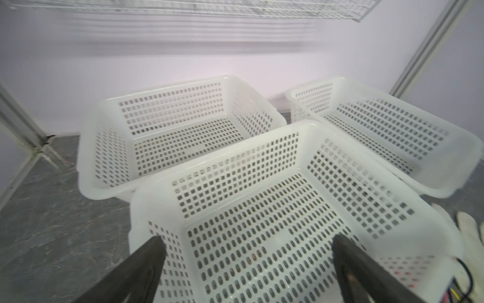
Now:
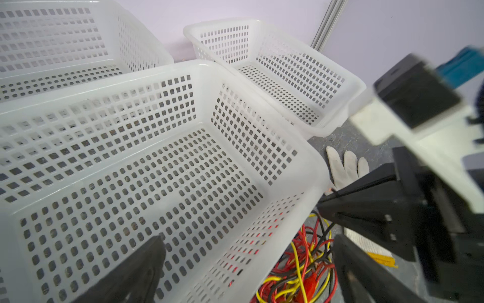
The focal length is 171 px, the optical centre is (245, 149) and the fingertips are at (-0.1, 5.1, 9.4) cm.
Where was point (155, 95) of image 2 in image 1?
[270, 150]
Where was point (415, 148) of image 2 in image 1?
out of view
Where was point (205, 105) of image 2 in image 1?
[305, 155]
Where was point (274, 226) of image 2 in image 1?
[407, 285]
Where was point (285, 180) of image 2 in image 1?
[397, 238]
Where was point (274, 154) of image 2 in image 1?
[382, 208]
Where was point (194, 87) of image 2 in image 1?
[299, 141]
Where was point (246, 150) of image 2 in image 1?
[346, 199]
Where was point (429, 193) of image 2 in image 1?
out of view
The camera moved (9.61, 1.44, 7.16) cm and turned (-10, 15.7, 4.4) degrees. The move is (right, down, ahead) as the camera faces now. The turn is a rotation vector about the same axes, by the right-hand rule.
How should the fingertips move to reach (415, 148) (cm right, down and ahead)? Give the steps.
In image 1: out of view, so can't triangulate
Estimated depth ≈ 10.3 cm
Right of the camera = (x - centre x) · depth / focal length = (415 - 245) · 10.3 / 171 = 10.2 cm
Down from the camera = (y - centre y) · depth / focal length = (148 - 149) · 10.3 / 171 = -0.1 cm
Offset = (right, down, depth) - fingertips = (10.2, -0.1, 10.3) - (-0.1, 5.1, 9.4) = (10.3, -5.2, 0.9) cm
Between the fingers? no
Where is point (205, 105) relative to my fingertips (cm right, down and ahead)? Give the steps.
In image 1: (305, 155)
Lens distortion: small
Without the rotation = (305, 155) rotated by (10, -15.7, -4.4) degrees = (255, 123)
Parallax in x = 255 - 205 = 50 px
Pixels from centre = 255 - 245 = 10 px
Depth = (focal length · move right - pixels from centre · move ahead) / parallax = (171 · 9.61 - 10 · 7.16) / 50 = (1643.31 - 71.6) / 50 = 1571.71 / 50 = 31.4 cm
Right of the camera ≈ -7.4 cm
Down from the camera ≈ -7.5 cm
Offset = (right, down, depth) - fingertips = (-7.4, -7.5, 31.4) - (-0.1, 5.1, 9.4) = (-7.3, -12.6, 22.0) cm
Between the fingers? no
